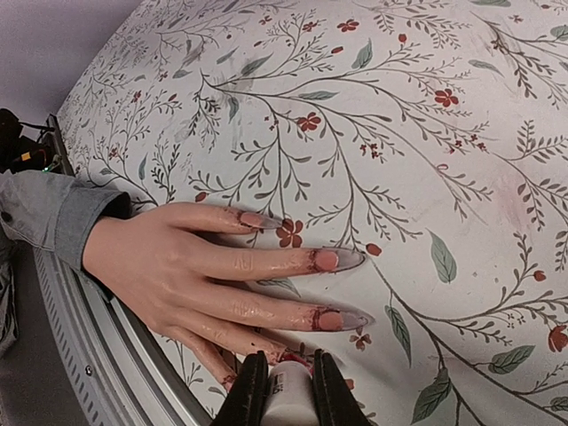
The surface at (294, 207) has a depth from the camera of 17.5 cm.
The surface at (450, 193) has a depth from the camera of 13.8 cm.
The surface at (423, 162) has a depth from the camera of 14.9 cm.
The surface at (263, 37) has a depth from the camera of 24.5 cm.
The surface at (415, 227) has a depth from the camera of 14.1 cm.
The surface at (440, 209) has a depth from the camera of 13.8 cm.
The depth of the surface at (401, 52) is 17.6 cm.
